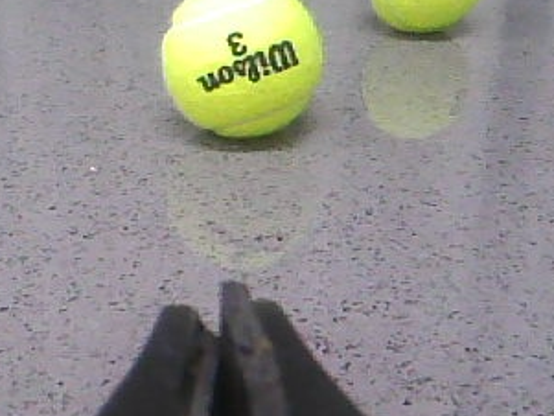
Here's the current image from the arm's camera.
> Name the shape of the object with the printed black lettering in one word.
Sphere
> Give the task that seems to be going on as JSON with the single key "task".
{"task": "reaching for a tennis ball"}
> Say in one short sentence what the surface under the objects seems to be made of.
It seems to be made of polished, speckled stone or a similar composite.
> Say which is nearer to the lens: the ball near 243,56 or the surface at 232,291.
the surface at 232,291
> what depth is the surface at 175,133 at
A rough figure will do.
around 394 millimeters
